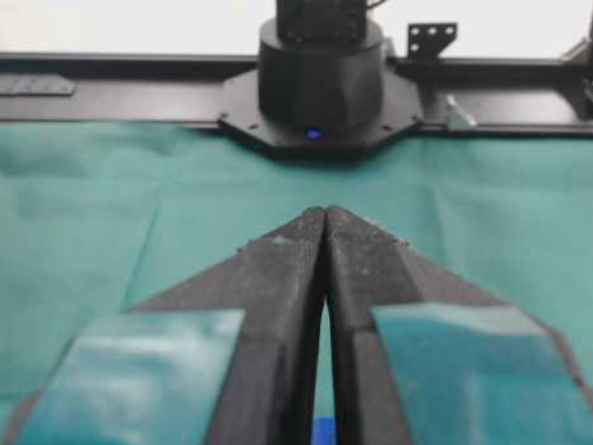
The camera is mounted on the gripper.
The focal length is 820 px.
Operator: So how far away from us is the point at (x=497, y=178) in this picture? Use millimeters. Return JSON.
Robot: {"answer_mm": 724}
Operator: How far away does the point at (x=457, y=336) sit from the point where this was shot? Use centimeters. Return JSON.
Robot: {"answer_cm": 9.5}
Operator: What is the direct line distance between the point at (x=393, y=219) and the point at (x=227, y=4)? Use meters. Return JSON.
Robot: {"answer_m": 2.896}
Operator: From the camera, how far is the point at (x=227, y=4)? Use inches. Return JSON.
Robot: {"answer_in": 133.7}
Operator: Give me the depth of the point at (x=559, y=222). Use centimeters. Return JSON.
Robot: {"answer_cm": 67.0}
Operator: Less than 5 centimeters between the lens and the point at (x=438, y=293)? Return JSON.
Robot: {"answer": false}
